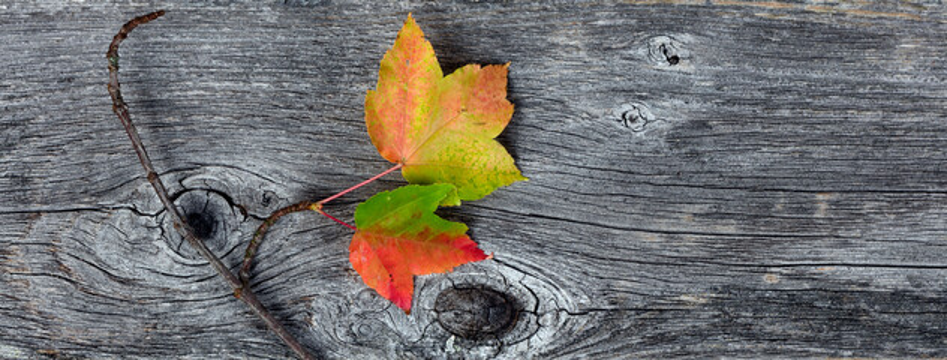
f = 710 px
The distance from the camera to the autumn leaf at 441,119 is 26 cm.
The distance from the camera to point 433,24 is 28 cm.
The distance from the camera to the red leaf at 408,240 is 26 cm.
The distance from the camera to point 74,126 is 28 cm.
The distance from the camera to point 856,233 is 29 cm.
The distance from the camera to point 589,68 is 28 cm.
